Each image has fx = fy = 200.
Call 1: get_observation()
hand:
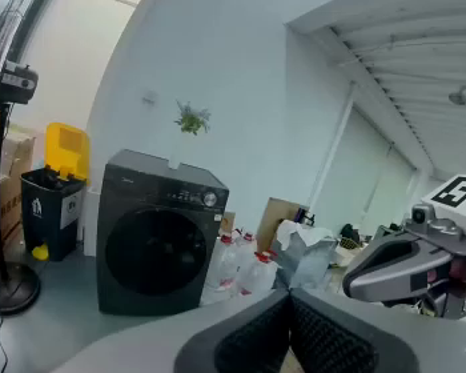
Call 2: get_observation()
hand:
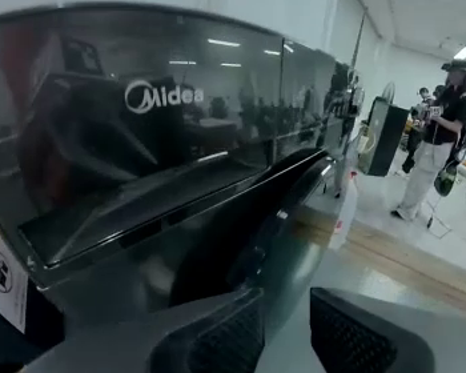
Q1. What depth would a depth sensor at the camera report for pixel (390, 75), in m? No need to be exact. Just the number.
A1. 3.8

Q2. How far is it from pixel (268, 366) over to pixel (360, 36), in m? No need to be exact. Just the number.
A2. 4.1

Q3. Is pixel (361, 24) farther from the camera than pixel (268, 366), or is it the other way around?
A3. pixel (361, 24)

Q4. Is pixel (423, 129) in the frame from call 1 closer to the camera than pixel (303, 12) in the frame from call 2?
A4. no

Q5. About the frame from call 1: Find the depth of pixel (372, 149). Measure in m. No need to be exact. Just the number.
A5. 2.8

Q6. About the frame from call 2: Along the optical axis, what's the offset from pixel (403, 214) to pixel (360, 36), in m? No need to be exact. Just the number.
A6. 0.9

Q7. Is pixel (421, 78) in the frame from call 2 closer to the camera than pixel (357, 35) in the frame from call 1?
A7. no

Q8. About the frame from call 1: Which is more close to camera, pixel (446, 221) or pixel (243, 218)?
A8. pixel (446, 221)

